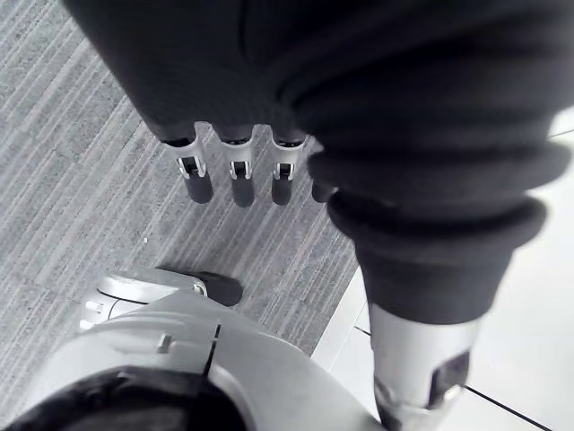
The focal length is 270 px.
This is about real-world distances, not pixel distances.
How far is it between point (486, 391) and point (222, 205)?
486 mm

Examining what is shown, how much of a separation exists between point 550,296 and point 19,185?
816 mm

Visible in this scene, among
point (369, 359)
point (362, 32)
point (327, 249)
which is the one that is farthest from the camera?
point (327, 249)

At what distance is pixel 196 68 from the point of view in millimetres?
68

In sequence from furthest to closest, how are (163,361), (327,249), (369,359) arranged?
(327,249) → (369,359) → (163,361)

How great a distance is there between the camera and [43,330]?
47.0 cm

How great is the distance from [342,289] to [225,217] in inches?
10.96

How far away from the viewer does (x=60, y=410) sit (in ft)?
0.167

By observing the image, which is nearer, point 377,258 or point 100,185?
point 377,258

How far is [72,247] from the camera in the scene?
0.475m

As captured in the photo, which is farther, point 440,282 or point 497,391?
point 497,391

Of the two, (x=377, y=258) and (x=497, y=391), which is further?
(x=497, y=391)

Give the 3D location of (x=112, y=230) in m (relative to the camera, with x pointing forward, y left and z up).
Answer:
(0.484, 0.328, -0.019)

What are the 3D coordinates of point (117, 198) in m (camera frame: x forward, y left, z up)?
(0.482, 0.317, 0.036)

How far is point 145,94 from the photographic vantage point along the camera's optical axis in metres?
0.080

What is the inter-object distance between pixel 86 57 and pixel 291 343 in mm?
639

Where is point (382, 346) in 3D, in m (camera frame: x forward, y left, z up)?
(0.076, -0.024, -0.035)

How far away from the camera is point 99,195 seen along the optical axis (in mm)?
477

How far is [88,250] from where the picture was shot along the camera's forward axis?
47.9 cm

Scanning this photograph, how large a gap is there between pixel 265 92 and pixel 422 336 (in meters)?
0.073

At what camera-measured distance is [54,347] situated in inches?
18.68

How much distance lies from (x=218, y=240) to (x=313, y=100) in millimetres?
482

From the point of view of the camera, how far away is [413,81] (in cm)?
4.7
